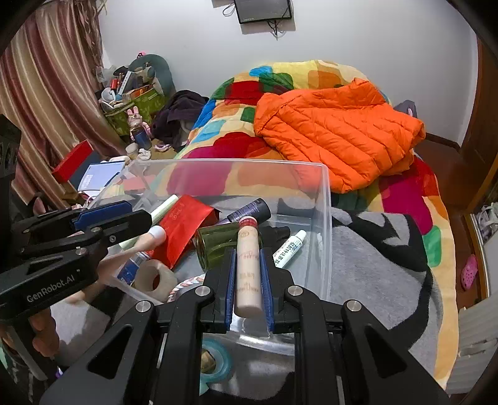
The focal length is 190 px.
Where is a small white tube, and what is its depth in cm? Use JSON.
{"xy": [248, 297], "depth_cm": 9.0}
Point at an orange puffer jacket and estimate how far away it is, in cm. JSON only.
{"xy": [346, 128], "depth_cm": 36.2}
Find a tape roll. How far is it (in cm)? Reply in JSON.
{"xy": [149, 269], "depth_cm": 16.5}
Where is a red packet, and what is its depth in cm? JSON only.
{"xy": [189, 214], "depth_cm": 21.6}
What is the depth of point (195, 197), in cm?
25.4
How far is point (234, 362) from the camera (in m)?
0.124
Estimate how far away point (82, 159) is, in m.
0.784
